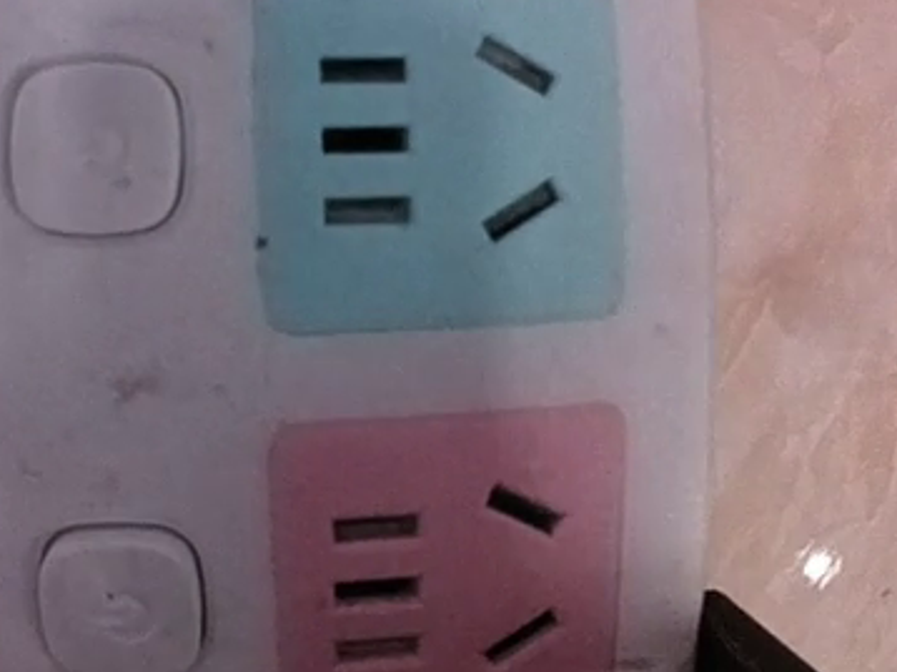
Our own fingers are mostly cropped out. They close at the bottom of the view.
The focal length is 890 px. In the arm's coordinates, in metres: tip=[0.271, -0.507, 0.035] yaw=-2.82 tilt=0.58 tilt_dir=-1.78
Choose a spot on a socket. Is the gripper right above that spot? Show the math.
Socket: at (437, 94)
Going straight down, the gripper lands at: (336, 653)
Offset right in the picture ≈ 0.003 m
Offset up in the picture ≈ 0.061 m
Picture right, in the arm's axes = (cos(yaw), sin(yaw)) = (cos(-2.82), sin(-2.82)) = (-0.949, -0.316)
Picture up, in the arm's axes = (-sin(yaw), cos(yaw)) = (0.316, -0.949)
Move = offset right × picture right + offset up × picture up = 0.003 × (-0.949, -0.316) + 0.061 × (0.316, -0.949) = (0.016, -0.059) m
Target = tip + move = (0.271, -0.507) + (0.016, -0.059) = (0.287, -0.566) m
Length of the move = √(0.016² + (-0.059)²) = 0.061 m
Lined up (within 0.02 m)? 0.061 ≥ 0.02, so no
